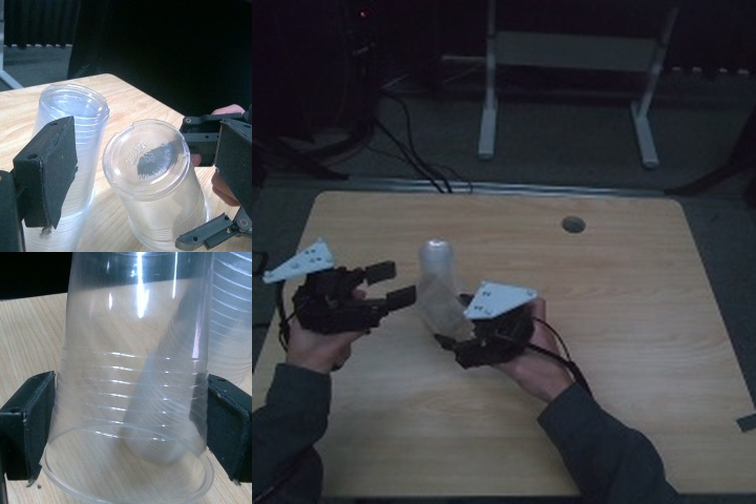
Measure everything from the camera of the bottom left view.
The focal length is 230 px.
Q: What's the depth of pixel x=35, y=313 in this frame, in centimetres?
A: Approximately 34.2 centimetres
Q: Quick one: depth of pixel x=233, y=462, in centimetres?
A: Approximately 8.2 centimetres
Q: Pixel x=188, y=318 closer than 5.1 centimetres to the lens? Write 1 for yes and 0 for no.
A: 0
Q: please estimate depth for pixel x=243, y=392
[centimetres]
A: Approximately 9.1 centimetres
